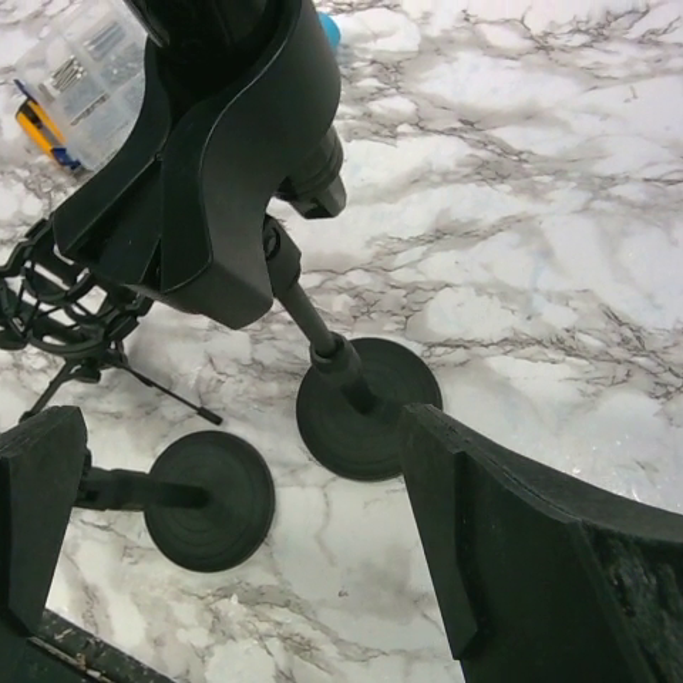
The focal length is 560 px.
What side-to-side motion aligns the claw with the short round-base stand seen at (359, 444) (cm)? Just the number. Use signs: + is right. 7.9
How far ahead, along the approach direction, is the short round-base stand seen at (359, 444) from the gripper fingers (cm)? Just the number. 13.0
